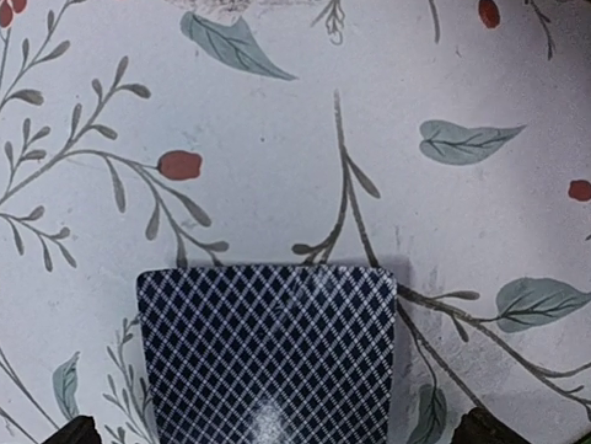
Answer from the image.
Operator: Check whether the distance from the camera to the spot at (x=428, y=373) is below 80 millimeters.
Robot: no
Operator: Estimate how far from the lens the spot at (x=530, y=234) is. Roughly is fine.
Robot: 91 millimeters
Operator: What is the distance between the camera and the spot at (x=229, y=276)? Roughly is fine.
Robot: 94 millimeters
